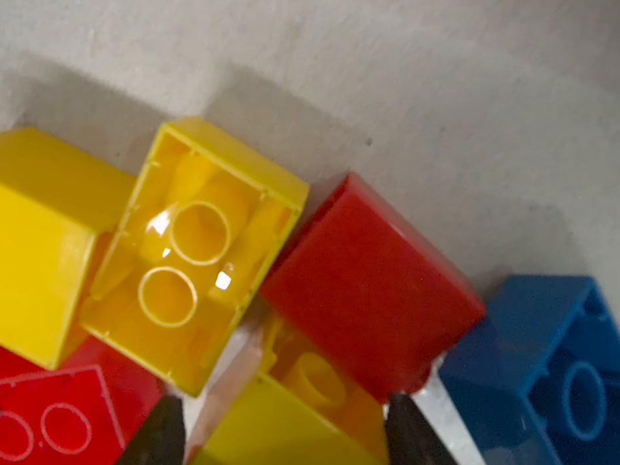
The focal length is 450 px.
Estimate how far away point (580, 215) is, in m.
0.104
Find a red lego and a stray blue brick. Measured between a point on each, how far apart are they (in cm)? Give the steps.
Red lego: at (361, 284), depth ≈ 9.8 cm
Stray blue brick: at (541, 378), depth ≈ 8.7 cm
Gap in the image plane ≈ 3.6 cm
Depth gap = 9.8 − 8.7 = 1.1 cm
Distance = √(gap in the image plane² + depth gap²) = √(3.6² + 1.1²) = 3.8 cm
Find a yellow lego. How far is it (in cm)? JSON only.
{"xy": [18, 204], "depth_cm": 8.8}
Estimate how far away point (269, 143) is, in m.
0.111
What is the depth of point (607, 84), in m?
0.098
